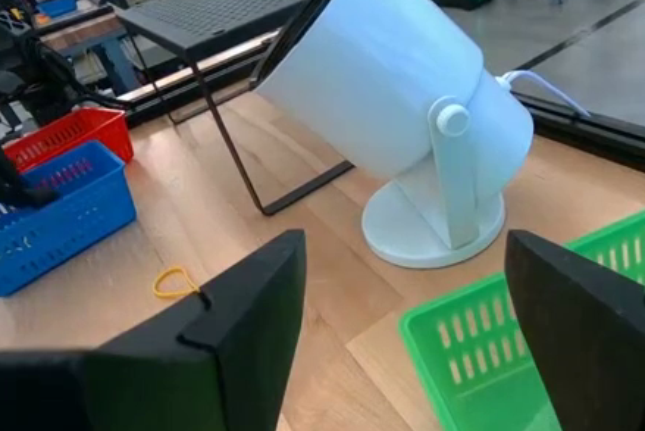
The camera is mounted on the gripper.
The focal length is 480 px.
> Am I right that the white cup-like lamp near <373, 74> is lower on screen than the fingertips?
No.
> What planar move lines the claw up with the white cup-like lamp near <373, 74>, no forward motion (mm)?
Just 8 mm to the left and 17 mm up.
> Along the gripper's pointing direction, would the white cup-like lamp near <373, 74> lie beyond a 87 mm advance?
yes
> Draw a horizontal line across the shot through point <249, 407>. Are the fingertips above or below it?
In the shot, the fingertips are above point <249, 407>.
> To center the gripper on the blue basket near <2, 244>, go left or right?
My answer: left.
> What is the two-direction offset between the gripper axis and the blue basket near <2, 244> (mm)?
Aligning the claw with the blue basket near <2, 244> in the gripper frame takes 304 mm to the left and 133 mm down.
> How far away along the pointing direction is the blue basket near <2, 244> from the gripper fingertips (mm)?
About 237 mm.
